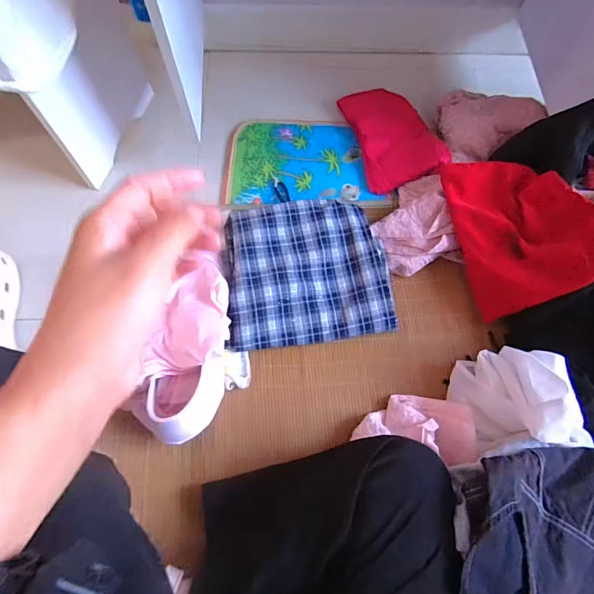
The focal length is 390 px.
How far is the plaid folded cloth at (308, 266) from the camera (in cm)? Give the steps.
Opposite edges: (223, 275), (389, 275)
Real span ≈ 27.4 cm
Span in the image = 389 - 223 = 166 px
Depth = focal length × real span / span in the image = 390 × 27.4 / 166 = 64.4 cm
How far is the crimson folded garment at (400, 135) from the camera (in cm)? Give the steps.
Opposite edges: (358, 92), (395, 189)
Real span ≈ 20.0 cm
Span in the image = √((395 - 358)² + (189 - 92)²) = 104 px
Depth = focal length × real span / span in the image = 390 × 20.0 / 104 = 75.0 cm
